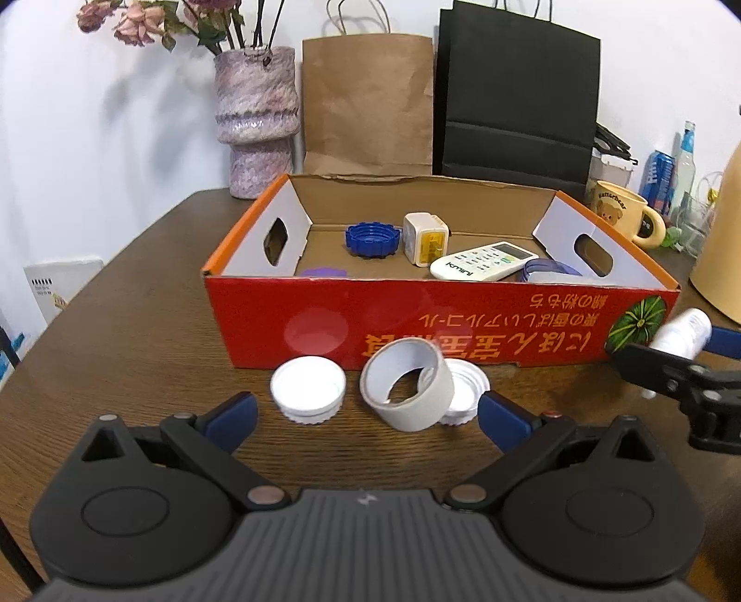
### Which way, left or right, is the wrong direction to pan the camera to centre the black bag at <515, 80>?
Left

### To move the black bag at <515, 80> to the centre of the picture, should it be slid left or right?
Left

